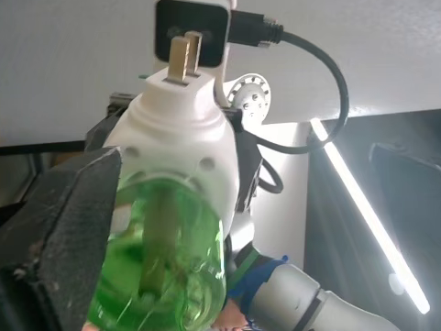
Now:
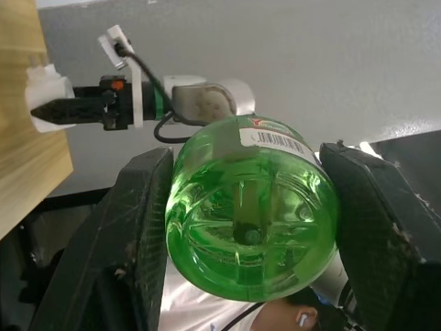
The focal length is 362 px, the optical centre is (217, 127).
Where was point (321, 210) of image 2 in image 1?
moved
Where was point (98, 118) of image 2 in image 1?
moved
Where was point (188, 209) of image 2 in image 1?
moved
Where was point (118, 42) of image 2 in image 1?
moved
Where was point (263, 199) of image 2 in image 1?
moved
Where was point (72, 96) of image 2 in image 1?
moved
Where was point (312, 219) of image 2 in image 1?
moved
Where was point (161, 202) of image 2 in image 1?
on the gripper
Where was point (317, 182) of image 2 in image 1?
moved
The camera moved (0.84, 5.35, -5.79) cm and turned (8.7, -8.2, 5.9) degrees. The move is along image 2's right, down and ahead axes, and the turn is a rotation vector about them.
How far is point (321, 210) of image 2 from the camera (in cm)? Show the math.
Match in image 1: it moved, so can't triangulate
Depth by eye ≈ 8.1 cm
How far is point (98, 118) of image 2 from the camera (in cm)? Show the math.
Match in image 1: it moved, so can't triangulate
Depth by eye ≈ 37.4 cm
